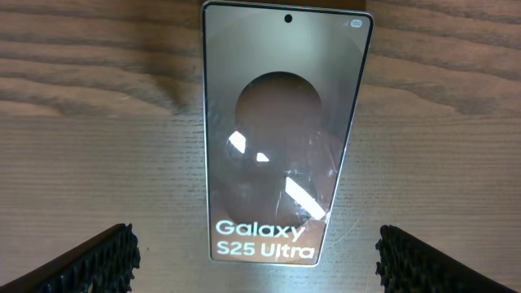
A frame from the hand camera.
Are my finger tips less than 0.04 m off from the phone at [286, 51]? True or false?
False.
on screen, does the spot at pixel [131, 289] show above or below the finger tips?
Below.
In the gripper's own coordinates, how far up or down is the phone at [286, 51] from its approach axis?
Up 0.058 m.
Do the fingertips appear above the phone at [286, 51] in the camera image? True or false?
False.
